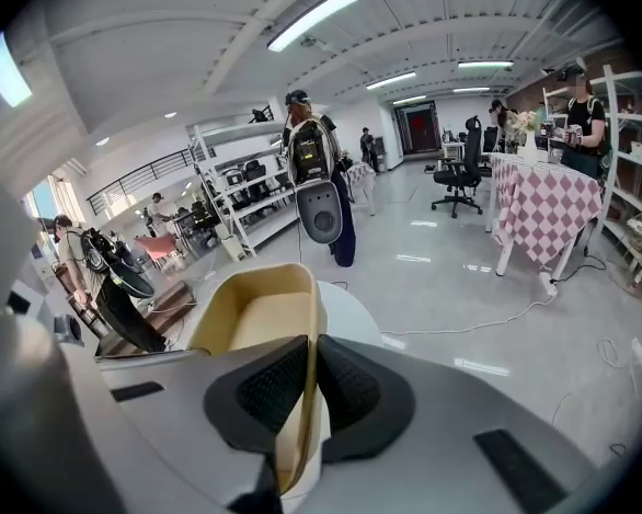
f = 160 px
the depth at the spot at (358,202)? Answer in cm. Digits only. 311
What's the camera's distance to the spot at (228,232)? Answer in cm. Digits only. 236
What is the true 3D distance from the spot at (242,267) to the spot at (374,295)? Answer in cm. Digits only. 179
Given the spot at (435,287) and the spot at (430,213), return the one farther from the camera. spot at (430,213)
